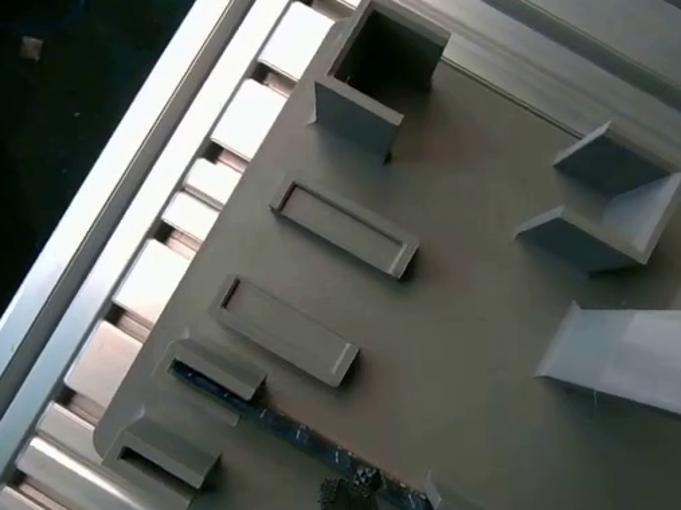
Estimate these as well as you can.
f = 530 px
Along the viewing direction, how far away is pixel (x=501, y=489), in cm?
Around 20.8 cm
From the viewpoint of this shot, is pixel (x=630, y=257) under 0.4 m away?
Yes
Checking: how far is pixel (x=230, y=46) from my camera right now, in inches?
Around 9.0 in
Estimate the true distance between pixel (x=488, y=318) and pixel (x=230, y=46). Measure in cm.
Around 15.6 cm
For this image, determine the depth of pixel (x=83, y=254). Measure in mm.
Around 216 mm
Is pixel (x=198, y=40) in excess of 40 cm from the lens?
No
